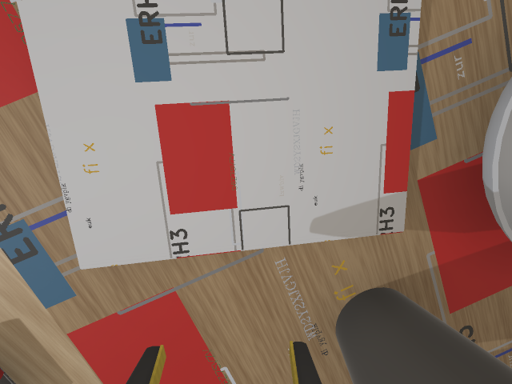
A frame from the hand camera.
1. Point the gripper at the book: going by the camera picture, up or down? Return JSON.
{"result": "up"}
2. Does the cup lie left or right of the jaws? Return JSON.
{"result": "right"}
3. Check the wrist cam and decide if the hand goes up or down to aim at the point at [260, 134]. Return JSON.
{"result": "up"}
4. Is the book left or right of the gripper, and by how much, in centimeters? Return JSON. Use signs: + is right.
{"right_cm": -0.4}
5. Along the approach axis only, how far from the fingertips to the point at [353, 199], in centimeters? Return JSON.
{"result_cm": 7.5}
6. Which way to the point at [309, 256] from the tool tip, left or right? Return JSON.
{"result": "right"}
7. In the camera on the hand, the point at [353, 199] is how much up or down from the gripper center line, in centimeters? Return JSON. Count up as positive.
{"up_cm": 1.4}
